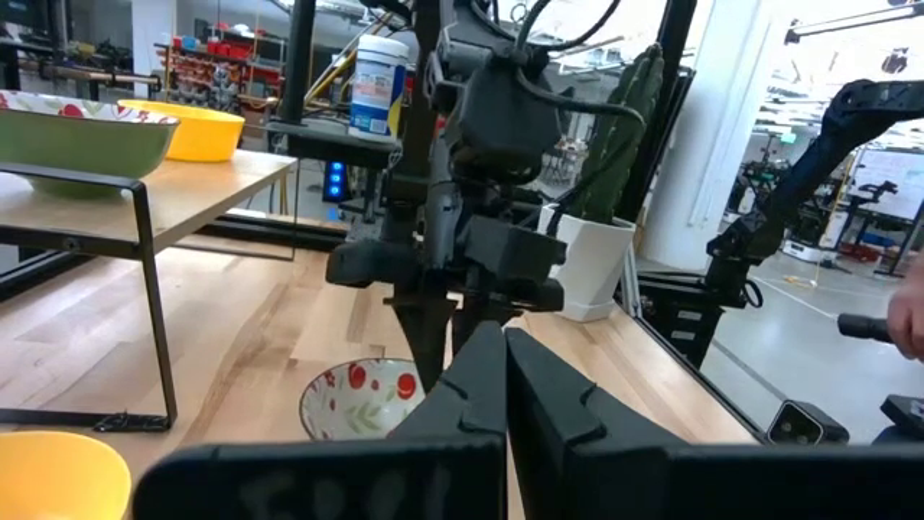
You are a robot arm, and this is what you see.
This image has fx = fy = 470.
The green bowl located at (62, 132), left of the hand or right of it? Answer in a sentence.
In this image, the green bowl located at (62, 132) sits on the gripper's left.
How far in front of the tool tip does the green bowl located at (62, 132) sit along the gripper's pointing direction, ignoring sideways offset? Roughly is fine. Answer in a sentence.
For the fingertips to be even with the green bowl located at (62, 132), the arm must advance 22 cm.
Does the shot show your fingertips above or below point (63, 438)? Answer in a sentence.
In the shot, the fingertips are above point (63, 438).
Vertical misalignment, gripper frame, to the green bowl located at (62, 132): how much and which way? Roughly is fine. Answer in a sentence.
In the tool frame, the up-or-down offset from the tool line to the green bowl located at (62, 132) is 3 cm up.
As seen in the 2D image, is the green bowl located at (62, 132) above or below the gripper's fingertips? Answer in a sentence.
In the 2D image, the green bowl located at (62, 132) is above the gripper's fingertips.
